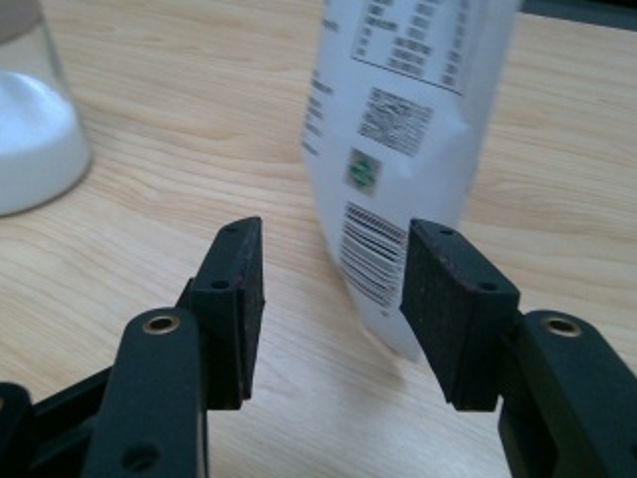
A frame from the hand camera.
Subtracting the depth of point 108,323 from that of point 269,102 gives 12.6 centimetres.
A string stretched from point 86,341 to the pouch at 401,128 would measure 13.3 centimetres.
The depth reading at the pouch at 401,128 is 12.7 centimetres.
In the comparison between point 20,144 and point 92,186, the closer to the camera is point 20,144.
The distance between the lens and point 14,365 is 14.7 centimetres.
